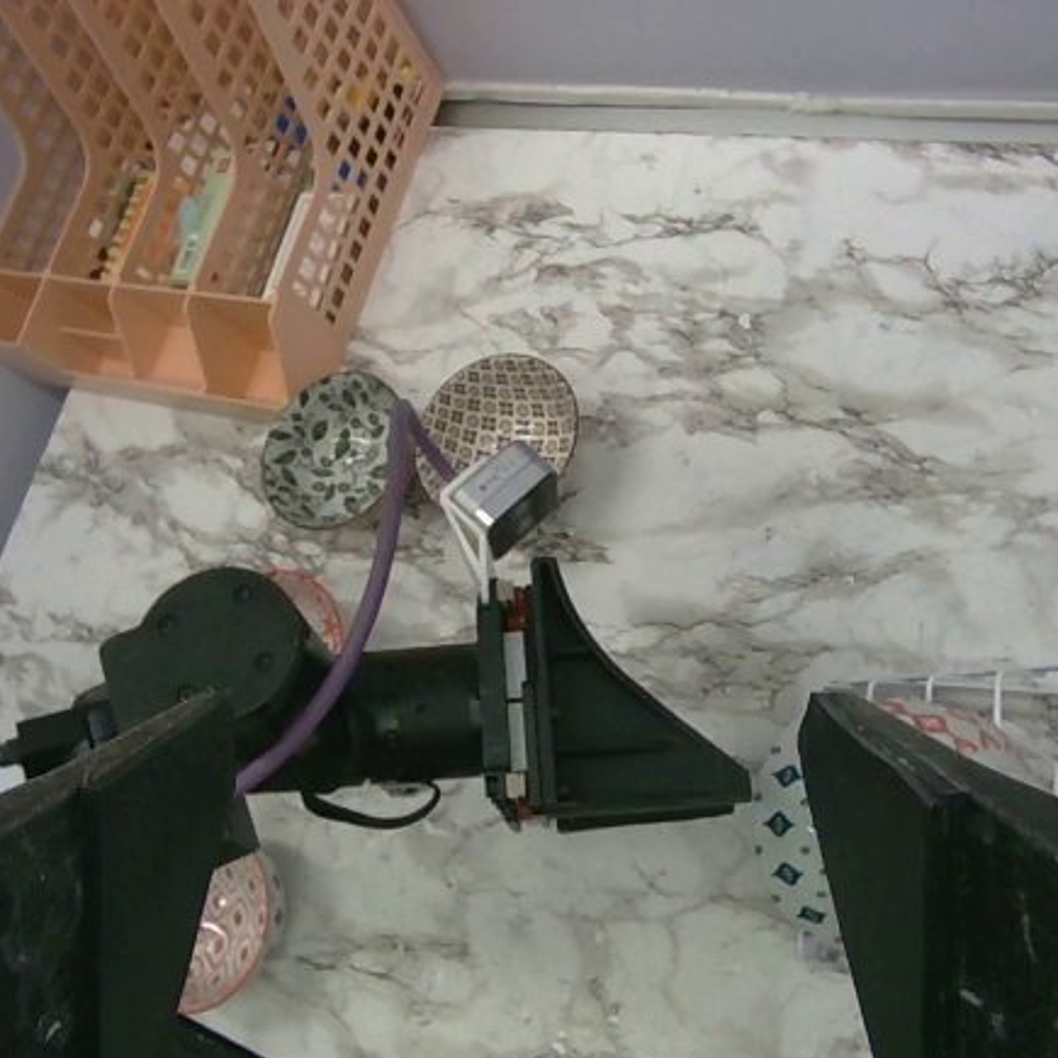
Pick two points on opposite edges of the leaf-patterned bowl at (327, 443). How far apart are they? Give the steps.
Physical size ≈ 10.8 cm
Edges: (317, 526), (334, 376)
Apparent size = √((334 − 317)² + (526 − 376)²) = 151 px
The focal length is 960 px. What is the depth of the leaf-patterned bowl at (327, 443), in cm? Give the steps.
Distance from the camera = focal length × physical size ÷ apparent size = 960 × 10.8 ÷ 151 = 68.7 cm
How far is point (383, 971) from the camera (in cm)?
61.1
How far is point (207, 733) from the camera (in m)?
0.14
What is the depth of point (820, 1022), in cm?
51.6
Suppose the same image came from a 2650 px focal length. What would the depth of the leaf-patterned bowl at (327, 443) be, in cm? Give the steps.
Distance from the camera = focal length × physical size ÷ apparent size = 2650 × 10.8 ÷ 151 = 189.5 cm
